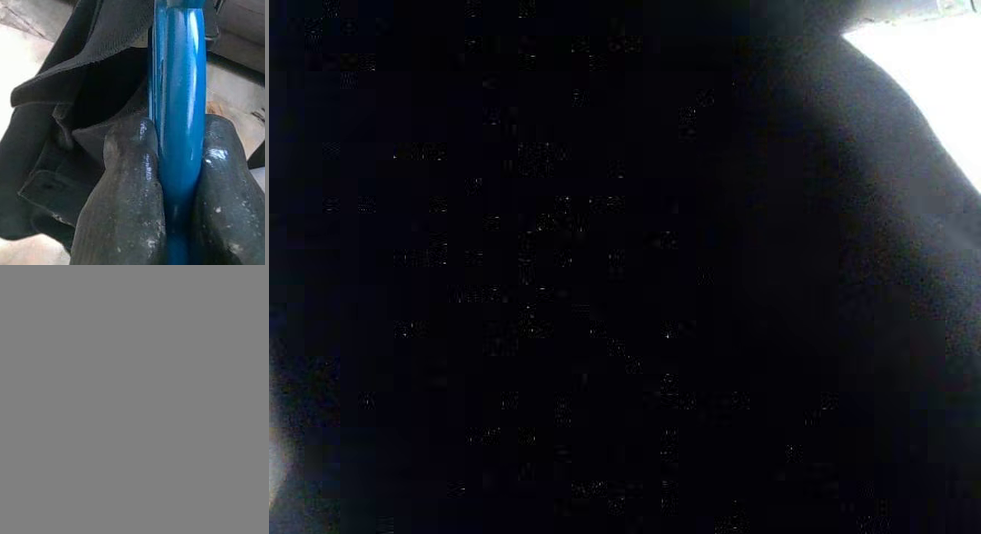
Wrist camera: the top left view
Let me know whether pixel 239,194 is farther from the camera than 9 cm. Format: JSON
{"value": false}
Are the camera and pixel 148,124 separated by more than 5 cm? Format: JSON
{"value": true}
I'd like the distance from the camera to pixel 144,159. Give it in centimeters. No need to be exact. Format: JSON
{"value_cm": 7}
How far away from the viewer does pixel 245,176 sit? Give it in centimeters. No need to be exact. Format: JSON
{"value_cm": 7}
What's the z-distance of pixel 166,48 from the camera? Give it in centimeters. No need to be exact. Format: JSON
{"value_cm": 7}
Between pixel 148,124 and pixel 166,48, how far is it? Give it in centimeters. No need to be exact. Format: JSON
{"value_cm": 2}
